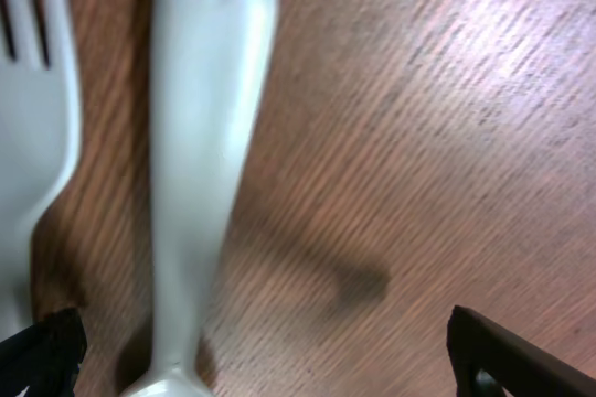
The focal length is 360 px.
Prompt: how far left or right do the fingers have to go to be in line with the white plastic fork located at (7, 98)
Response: About 4.7 centimetres left, I think.

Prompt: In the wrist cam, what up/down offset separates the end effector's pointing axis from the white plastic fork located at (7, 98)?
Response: Approximately 6.0 centimetres up.

